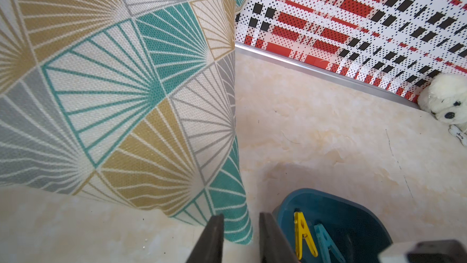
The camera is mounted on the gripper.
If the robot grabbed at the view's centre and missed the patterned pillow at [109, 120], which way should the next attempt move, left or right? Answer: left
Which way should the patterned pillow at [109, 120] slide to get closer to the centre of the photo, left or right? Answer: right
